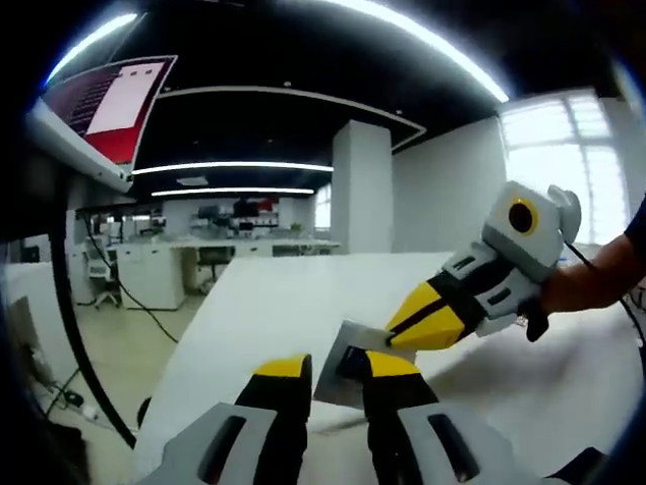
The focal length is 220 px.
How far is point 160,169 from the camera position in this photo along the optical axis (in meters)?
3.677

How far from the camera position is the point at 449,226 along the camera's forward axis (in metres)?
2.787

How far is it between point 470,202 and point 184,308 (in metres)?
3.893

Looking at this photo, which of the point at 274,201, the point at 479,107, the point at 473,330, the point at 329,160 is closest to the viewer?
the point at 473,330

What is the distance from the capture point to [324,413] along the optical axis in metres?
0.108

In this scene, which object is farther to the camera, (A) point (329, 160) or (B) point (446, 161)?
(A) point (329, 160)

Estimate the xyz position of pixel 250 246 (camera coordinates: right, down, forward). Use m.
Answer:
(-0.775, 0.032, 2.227)

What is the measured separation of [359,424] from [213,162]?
4.930 meters

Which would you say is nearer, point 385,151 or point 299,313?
point 299,313

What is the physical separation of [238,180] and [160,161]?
2101 mm

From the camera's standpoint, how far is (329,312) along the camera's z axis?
30.2 centimetres

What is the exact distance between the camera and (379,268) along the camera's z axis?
68.7 centimetres

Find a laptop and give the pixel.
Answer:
[105,105]

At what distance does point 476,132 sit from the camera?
84.70 inches

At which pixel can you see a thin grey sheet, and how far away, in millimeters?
(332,386), 108 millimeters

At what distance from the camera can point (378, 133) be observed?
2891 millimetres

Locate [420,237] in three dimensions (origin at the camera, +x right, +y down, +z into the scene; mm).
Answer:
(1634, -91, 3362)

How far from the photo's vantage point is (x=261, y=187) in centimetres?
521.8

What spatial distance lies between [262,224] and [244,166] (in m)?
1.430
